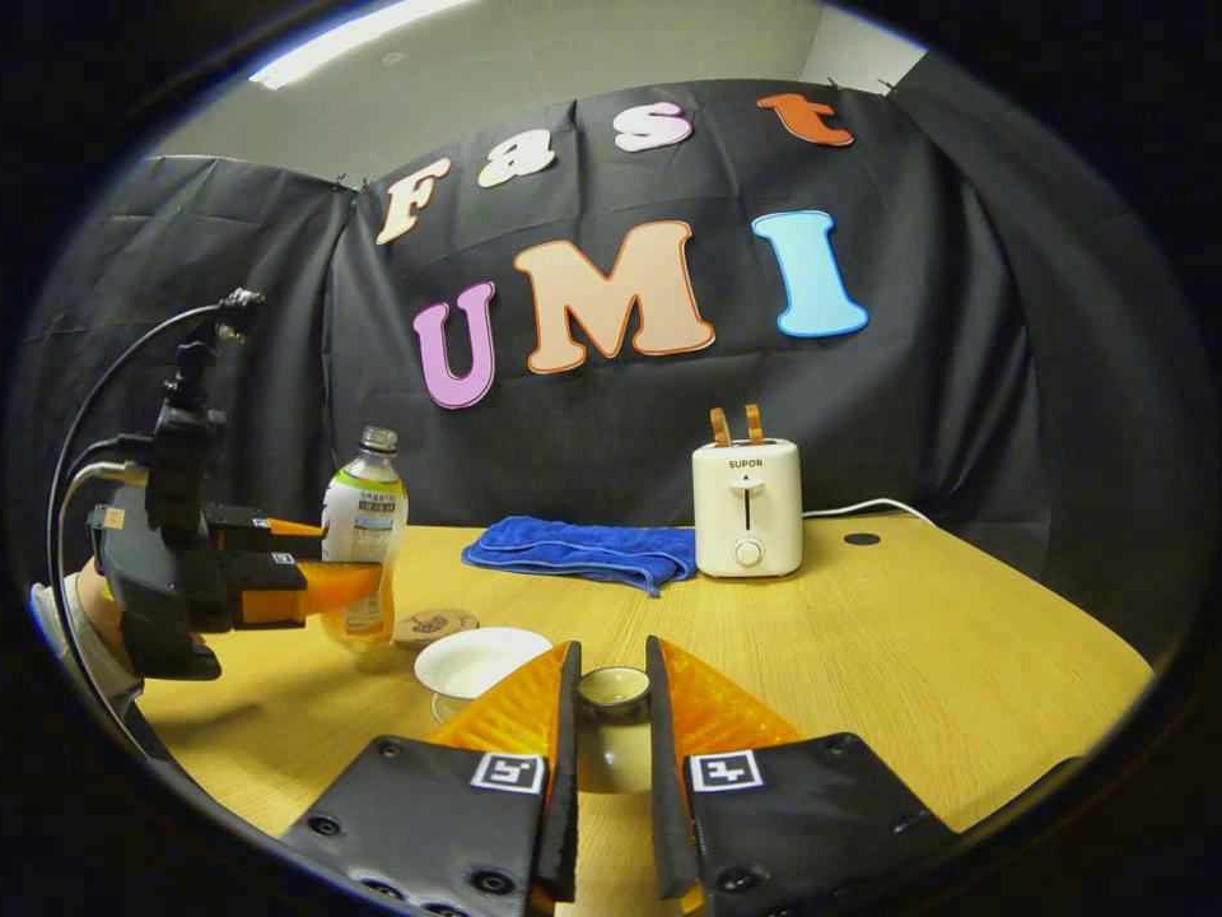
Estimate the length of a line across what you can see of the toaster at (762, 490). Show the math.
True span ≈ 12.3 cm
Edge pixels: (693, 493), (803, 489)
Apparent span = √((803 − 693)² + (493 − 489)²) = 110 px
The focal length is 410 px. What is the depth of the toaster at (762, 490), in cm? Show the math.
Depth = focal length × true span / apparent span = 410 × 12.3 / 110 = 45.8 cm
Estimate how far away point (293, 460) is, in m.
0.933
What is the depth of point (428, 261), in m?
0.918
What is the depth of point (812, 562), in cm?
45.5
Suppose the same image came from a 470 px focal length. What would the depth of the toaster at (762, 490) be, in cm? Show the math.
Depth = focal length × true span / apparent span = 470 × 12.3 / 110 = 52.6 cm
